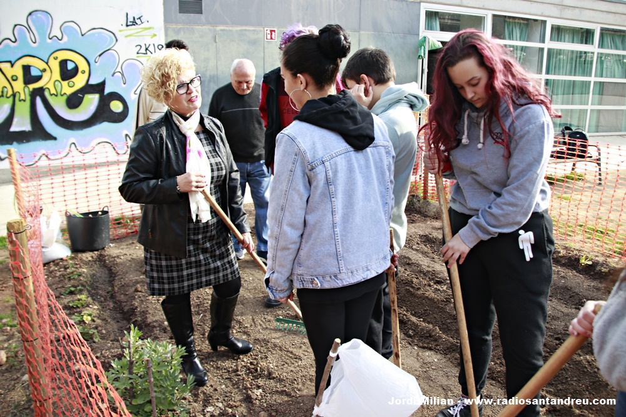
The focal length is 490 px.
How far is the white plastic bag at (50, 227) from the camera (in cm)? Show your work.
Edge pixels: (50, 214), (52, 245)
True size: about 32.2 cm
Size in pixels = sqrt((52 - 50)^2 + (245 - 214)^2) = 31 px
Depth = focal length * true size / size in pixels = 490 * 32.2 / 31 = 509.0 cm
